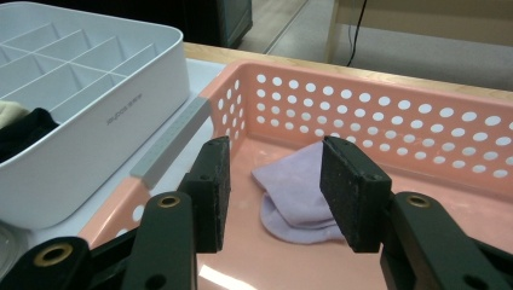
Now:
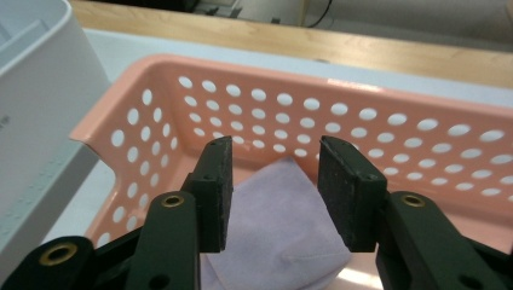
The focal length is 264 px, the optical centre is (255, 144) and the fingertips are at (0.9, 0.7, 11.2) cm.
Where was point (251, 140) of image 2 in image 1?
[298, 126]
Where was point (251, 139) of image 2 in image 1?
[298, 125]
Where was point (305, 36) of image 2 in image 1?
[335, 70]
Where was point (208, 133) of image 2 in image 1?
[267, 120]
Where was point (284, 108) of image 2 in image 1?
[327, 97]
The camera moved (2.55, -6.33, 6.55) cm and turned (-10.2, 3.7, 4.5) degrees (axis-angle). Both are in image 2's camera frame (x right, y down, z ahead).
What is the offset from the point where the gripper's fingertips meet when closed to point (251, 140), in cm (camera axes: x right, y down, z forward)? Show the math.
Match in image 1: (298, 126)
Lens distortion: small
Corrected for the turn = (298, 126) rotated by (10.2, -3.7, -4.5) degrees = (278, 75)
Parallax in y = 75 - 140 = -65 px
Pixels from centre = 75 - 144 = -69 px
Depth = (focal length · move down - pixels from centre · move ahead) / parallax = (264 · (-6.33) - (-69) · 6.55) / (-65) = (-1671.12 - (-451.95)) / (-65) = -1219.17 / (-65) = 18.8 cm
Right of the camera = (x - centre x) · depth / focal length = (251 - 255) · 18.8 / 264 = -0.3 cm
Down from the camera = (y - centre y) · depth / focal length = (140 - 144) · 18.8 / 264 = -0.3 cm
Offset = (right, down, depth) - fingertips = (-0.3, -0.3, 18.8) - (0.9, 0.7, 11.2) = (-1.2, -1.0, 7.6) cm
Between the fingers? no
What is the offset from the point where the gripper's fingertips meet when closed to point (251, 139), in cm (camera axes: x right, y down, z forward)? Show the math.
Match in image 1: (298, 125)
Lens distortion: small
Corrected for the turn = (298, 125) rotated by (10.2, -3.7, -4.5) degrees = (278, 74)
Parallax in y = 74 - 139 = -65 px
Pixels from centre = 74 - 144 = -70 px
Depth = (focal length · move down - pixels from centre · move ahead) / parallax = (264 · (-6.33) - (-70) · 6.55) / (-65) = (-1671.12 - (-458.5)) / (-65) = -1212.62 / (-65) = 18.7 cm
Right of the camera = (x - centre x) · depth / focal length = (251 - 255) · 18.7 / 264 = -0.3 cm
Down from the camera = (y - centre y) · depth / focal length = (139 - 144) · 18.7 / 264 = -0.4 cm
Offset = (right, down, depth) - fingertips = (-0.3, -0.4, 18.7) - (0.9, 0.7, 11.2) = (-1.2, -1.1, 7.5) cm
Between the fingers? no
